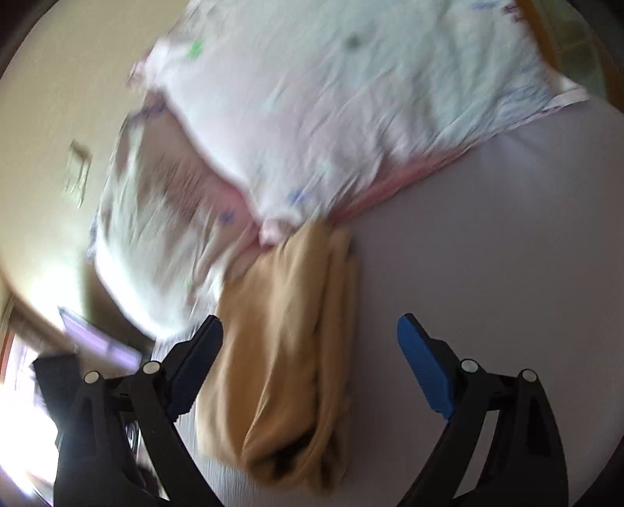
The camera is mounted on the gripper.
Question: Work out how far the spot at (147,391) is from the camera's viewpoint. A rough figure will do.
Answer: 5 cm.

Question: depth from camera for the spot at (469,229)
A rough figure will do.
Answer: 16 cm.

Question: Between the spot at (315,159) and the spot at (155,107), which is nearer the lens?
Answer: The spot at (315,159).

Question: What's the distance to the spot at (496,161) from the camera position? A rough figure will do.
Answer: 16 cm.

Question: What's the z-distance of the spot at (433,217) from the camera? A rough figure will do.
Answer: 20 cm.

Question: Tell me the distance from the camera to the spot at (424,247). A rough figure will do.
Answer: 19 cm.

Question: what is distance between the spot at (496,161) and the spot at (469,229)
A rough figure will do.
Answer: 9 cm.

